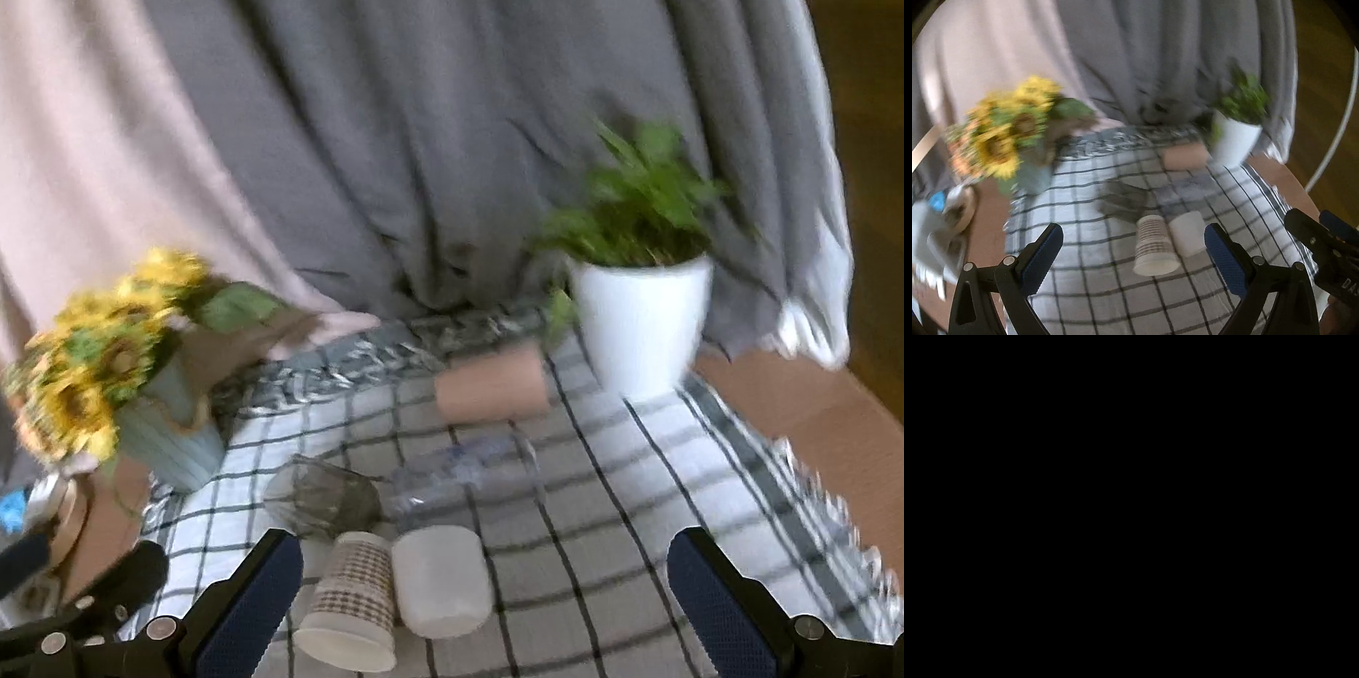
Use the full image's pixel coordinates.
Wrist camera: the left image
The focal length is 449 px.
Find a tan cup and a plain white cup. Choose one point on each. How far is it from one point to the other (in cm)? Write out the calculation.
Tan cup: at (493, 386), depth ~ 42.7 cm
Plain white cup: at (444, 582), depth ~ 27.7 cm
Difference in the image plane ~ 13.9 cm
Depth difference = 42.7 - 27.7 = 15.0 cm
Straight-line distance = sqrt(difference in the image plane**2 + depth difference**2) = sqrt(13.9**2 + 15.0**2) = 20.5 cm
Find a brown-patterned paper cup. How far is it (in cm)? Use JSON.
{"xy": [351, 605], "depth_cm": 26.6}
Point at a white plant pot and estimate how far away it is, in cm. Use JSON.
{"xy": [638, 323], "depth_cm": 37.8}
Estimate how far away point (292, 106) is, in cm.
35.9
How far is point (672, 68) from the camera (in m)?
0.313
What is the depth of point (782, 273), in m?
0.384
